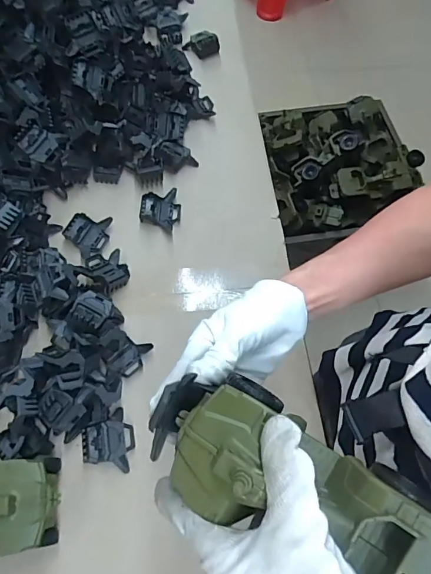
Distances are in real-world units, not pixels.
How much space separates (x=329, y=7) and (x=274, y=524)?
6.972 ft

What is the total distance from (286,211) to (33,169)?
22.69 inches

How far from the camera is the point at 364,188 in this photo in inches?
39.58

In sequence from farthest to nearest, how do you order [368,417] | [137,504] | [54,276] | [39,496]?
[54,276], [137,504], [39,496], [368,417]

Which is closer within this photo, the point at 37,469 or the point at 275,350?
the point at 275,350

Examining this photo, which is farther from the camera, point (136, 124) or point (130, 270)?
point (136, 124)

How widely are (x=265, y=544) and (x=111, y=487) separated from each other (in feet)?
0.93

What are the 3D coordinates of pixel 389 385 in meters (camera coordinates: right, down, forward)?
(0.144, 0.082, 0.354)

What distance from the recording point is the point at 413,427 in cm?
28.4

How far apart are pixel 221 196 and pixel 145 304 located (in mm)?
201

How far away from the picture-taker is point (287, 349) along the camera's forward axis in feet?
1.18

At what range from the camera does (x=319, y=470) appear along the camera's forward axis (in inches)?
11.41

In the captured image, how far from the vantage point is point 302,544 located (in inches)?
8.83

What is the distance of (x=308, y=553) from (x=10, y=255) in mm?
476

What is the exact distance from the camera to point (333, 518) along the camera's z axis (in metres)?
0.25

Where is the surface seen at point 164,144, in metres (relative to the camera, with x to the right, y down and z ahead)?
(-0.075, -0.210, 0.631)

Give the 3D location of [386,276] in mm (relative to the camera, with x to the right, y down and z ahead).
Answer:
(148, -9, 370)

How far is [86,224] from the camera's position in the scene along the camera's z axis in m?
0.58

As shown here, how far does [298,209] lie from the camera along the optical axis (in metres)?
1.00

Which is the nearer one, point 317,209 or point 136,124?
point 136,124

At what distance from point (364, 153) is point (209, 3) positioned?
0.50 m

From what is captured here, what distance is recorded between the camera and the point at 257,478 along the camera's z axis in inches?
9.71

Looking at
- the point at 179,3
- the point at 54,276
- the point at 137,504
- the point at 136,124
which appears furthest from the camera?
the point at 179,3
